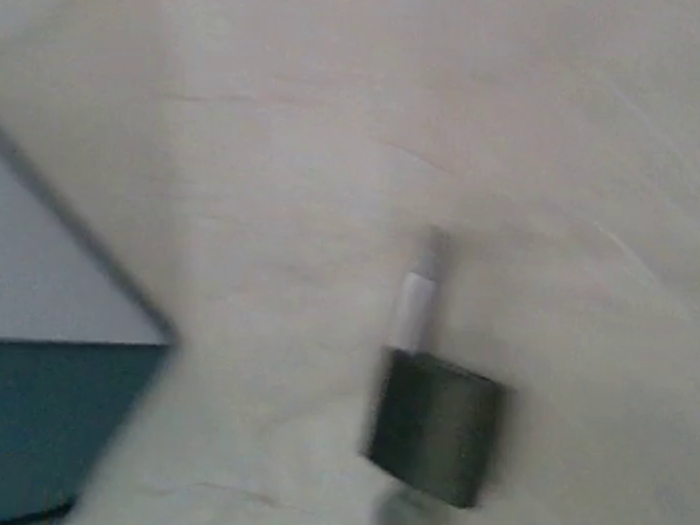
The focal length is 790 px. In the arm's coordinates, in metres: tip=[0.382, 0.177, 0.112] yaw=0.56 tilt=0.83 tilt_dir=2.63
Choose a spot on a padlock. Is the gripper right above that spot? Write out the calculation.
Padlock: at (436, 425)
Going straight down, the gripper lands at: (545, 417)
Gap right in the picture ≈ -0.022 m
Gap up in the picture ≈ -0.001 m
Picture right, in the arm's axes = (cos(yaw), sin(yaw)) = (cos(0.56), sin(0.56)) = (0.847, 0.531)
Picture up, in the arm's axes = (-sin(yaw), cos(yaw)) = (-0.531, 0.847)
Move = gap right × picture right + gap up × picture up = -0.022 × (0.847, 0.531) + (-0.001) × (-0.531, 0.847) = (-0.018, -0.013) m
Goal = tip + move = (0.382, 0.177) + (-0.018, -0.013) = (0.364, 0.164) m
Length of the move = √((-0.018)² + (-0.013)²) = 0.022 m
Lined up (within 0.02 m)? 0.022 ≥ 0.02, so no
